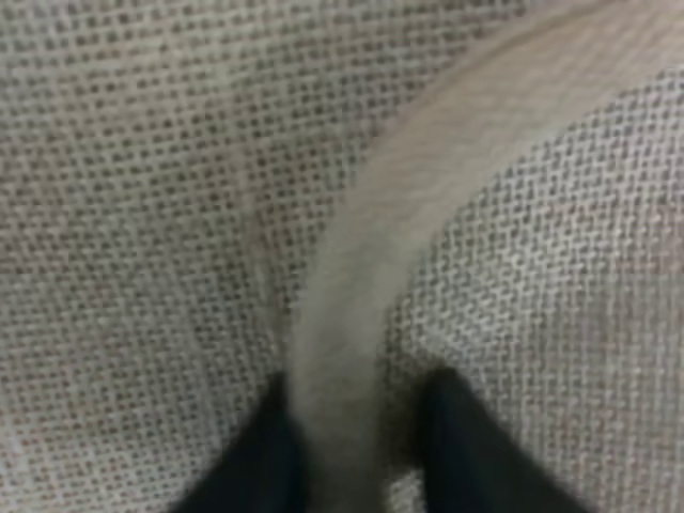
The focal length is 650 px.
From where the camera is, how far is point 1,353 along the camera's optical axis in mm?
94

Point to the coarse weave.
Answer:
[129, 214]

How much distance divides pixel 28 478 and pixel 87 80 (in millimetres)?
62

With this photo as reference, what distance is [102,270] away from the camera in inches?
3.56

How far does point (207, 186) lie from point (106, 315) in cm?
2.4

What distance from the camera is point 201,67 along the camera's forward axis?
8.2cm

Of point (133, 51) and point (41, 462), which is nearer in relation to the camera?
point (133, 51)

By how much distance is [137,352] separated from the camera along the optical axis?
9.6 centimetres

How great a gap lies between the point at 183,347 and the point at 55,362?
0.72 inches

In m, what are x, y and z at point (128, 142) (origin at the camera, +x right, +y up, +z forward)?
(-0.028, 0.014, 0.085)

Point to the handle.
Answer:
(353,322)

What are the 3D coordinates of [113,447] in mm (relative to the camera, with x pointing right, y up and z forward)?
(-35, -30, 101)

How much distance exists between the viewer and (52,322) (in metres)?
0.093

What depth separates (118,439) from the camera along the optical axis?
101mm

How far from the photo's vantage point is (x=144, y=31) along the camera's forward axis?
0.080 meters

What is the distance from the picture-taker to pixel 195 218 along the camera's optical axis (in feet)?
0.291
